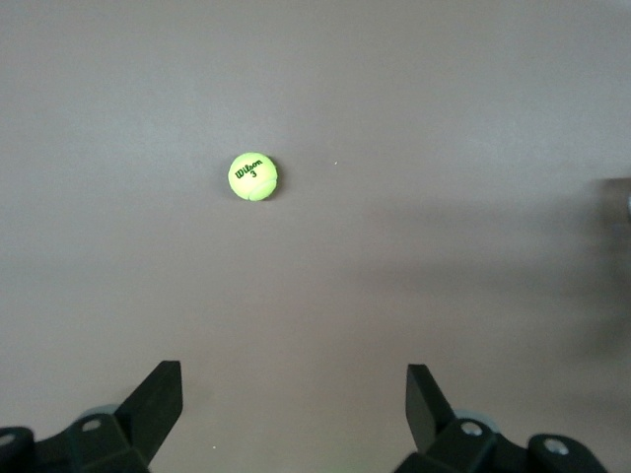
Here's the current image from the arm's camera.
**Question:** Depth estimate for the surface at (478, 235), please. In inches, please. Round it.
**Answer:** The distance from the camera to the surface at (478, 235) is 23 inches.

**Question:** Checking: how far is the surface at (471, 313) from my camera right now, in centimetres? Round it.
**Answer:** Relative to the camera, the surface at (471, 313) sits at a depth of 62 centimetres.

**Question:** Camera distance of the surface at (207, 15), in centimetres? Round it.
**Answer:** The z-distance from the camera to the surface at (207, 15) is 54 centimetres.

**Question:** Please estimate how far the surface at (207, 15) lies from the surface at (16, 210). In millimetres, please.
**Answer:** Taking depth into account, the surface at (207, 15) and the surface at (16, 210) are 419 millimetres apart.

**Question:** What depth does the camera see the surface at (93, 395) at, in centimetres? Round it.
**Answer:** The range from the camera to the surface at (93, 395) is 64 centimetres.

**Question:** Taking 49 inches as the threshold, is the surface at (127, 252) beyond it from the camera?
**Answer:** No.

